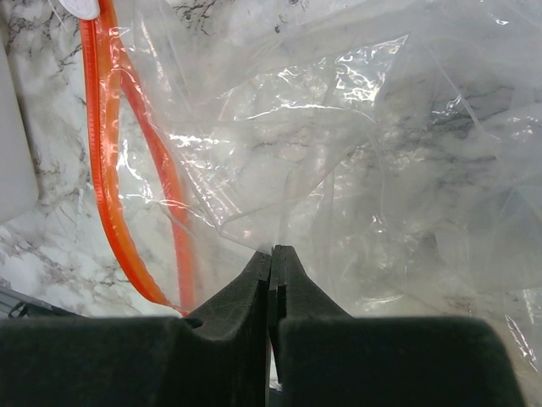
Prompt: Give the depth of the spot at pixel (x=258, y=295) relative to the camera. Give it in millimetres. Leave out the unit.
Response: 92

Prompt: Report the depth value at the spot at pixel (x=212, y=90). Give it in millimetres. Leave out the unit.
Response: 203

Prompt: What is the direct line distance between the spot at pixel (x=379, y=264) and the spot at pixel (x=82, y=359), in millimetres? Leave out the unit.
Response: 173

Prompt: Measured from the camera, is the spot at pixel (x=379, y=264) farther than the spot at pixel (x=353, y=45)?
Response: yes

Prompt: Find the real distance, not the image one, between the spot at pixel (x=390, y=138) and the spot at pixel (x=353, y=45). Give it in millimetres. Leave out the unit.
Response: 42

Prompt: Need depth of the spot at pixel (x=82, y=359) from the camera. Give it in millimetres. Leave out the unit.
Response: 32

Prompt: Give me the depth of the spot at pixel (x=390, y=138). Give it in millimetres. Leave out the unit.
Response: 158

